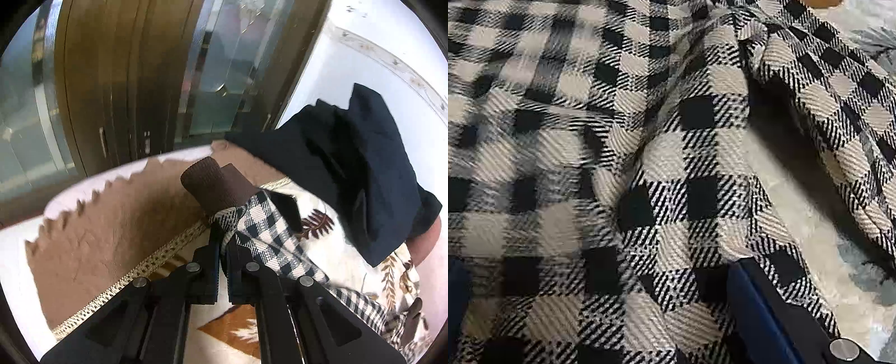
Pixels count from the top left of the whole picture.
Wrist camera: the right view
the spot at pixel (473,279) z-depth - 4.4in
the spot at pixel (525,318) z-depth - 4.1in
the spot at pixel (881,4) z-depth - 14.2in
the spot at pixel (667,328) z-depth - 4.5in
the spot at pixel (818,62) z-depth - 9.1in
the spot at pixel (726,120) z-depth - 5.5in
